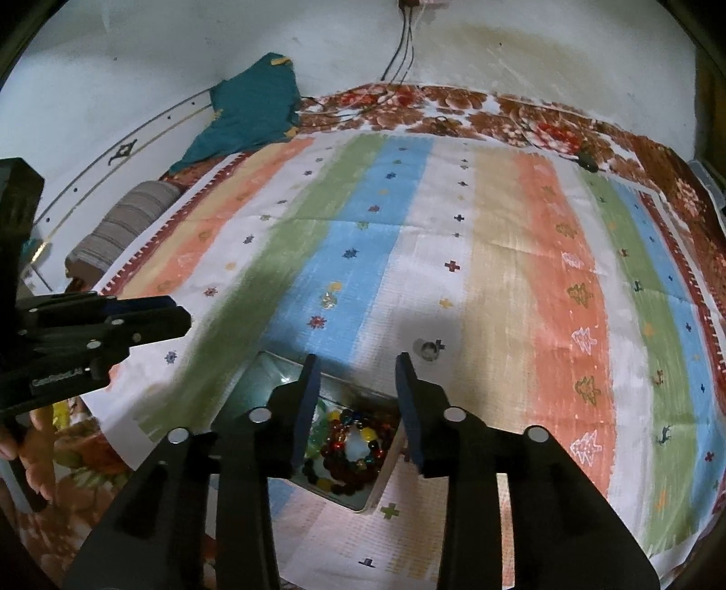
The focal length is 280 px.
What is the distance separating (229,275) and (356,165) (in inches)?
14.04

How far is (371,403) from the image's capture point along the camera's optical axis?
0.713ft

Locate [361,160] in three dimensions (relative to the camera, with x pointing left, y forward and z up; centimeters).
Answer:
(0.2, 57.2, 30.3)

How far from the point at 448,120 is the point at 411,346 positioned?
0.709 meters

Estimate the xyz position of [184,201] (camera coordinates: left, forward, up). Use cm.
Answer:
(48.6, 62.1, 26.0)

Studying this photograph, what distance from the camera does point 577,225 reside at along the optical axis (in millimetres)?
370

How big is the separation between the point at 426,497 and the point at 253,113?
1.095m

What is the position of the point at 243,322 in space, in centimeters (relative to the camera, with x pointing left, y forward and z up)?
(15.2, 33.4, -3.3)

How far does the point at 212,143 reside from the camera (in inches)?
29.45

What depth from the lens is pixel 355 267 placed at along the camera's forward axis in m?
0.374

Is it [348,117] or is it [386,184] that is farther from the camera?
[348,117]

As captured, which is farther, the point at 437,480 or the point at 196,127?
the point at 196,127

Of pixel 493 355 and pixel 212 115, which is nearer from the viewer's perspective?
pixel 493 355

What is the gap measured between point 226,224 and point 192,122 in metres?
0.844

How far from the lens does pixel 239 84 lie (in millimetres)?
836

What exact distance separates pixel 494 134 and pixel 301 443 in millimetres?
817

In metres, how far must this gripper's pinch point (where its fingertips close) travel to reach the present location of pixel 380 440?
0.136

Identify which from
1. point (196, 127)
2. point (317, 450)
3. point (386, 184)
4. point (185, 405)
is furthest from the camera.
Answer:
point (196, 127)

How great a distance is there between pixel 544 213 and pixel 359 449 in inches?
18.18

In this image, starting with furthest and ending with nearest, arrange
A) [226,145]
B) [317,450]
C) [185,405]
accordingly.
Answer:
[226,145] → [185,405] → [317,450]

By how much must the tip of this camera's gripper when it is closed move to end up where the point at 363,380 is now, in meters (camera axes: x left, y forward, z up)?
(0.000, 0.146, -0.048)

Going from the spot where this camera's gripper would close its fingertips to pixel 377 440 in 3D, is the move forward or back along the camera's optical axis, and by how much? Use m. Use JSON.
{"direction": "forward", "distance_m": 0.099}

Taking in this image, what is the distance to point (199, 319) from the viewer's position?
1.137ft

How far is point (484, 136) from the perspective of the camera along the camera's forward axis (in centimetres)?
60.7

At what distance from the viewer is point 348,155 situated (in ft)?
1.951

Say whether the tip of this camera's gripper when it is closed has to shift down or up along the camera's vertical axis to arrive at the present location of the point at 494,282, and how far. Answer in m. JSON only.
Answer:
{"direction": "up", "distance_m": 0.055}

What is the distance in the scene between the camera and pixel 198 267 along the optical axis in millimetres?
422
